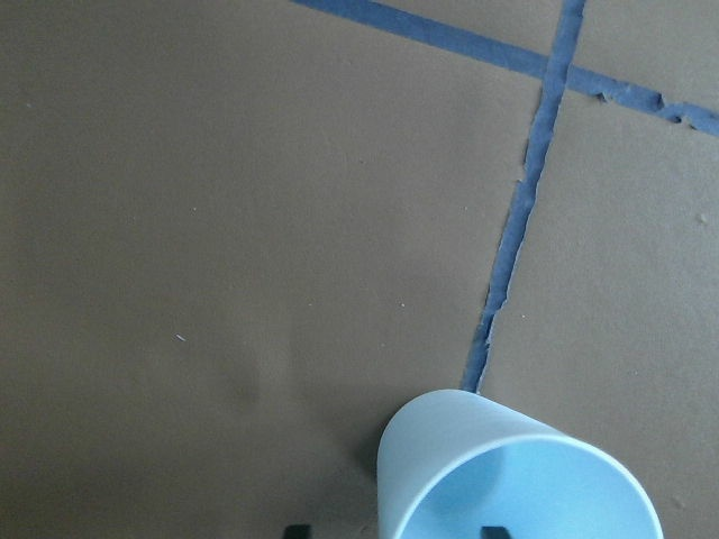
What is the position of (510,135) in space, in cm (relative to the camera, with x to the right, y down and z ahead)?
(6.2, -5.6, 21.4)

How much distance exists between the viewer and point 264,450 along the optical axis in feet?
0.692

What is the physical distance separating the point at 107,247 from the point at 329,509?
137 mm

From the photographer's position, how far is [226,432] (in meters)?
0.209

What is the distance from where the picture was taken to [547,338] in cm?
22.1

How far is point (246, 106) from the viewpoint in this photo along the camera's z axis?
204mm

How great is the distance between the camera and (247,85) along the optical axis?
0.204 m

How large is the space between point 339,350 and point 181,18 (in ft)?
0.470

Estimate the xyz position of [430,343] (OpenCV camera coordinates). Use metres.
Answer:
(0.029, 0.029, 0.216)

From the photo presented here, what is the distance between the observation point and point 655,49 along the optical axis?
0.717 ft

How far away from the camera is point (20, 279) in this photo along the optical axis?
0.653 ft

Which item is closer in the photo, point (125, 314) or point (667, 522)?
point (125, 314)

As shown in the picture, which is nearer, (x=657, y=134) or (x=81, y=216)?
(x=81, y=216)

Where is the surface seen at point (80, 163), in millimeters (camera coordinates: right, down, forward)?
(-107, -42, 199)

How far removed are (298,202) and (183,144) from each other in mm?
49

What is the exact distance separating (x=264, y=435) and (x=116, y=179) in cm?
11.6

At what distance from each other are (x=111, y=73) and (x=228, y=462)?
158 millimetres

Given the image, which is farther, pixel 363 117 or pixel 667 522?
pixel 667 522

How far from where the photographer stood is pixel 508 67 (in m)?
0.213

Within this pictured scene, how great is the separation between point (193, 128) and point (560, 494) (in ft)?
0.632

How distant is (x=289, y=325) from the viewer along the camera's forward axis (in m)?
0.210
